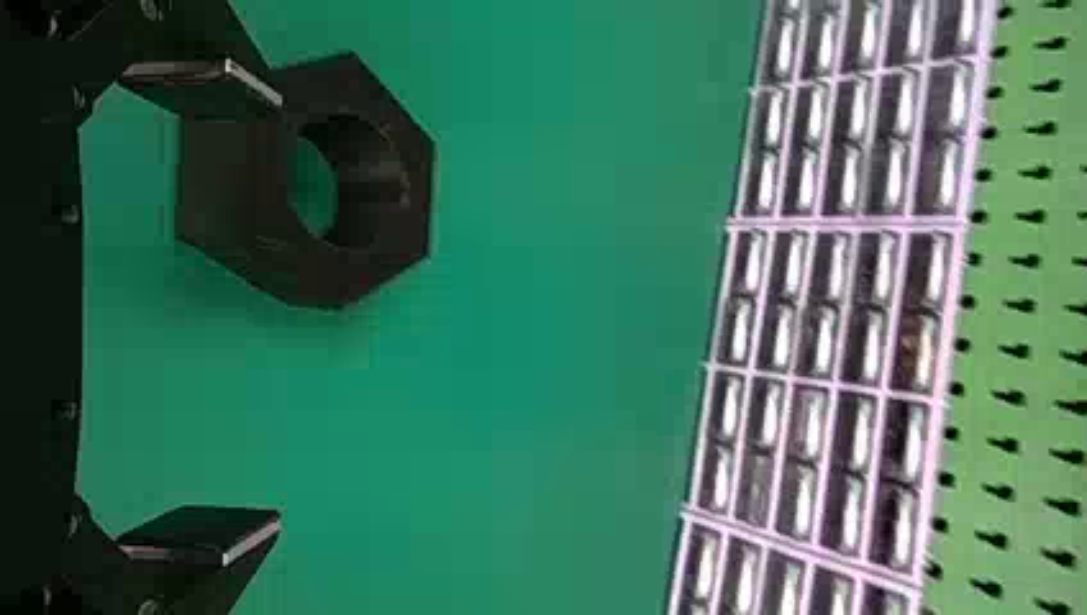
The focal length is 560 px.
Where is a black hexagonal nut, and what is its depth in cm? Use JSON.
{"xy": [239, 221], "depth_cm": 17.7}
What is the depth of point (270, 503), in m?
0.248
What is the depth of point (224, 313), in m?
0.226
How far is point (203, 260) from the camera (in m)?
0.217
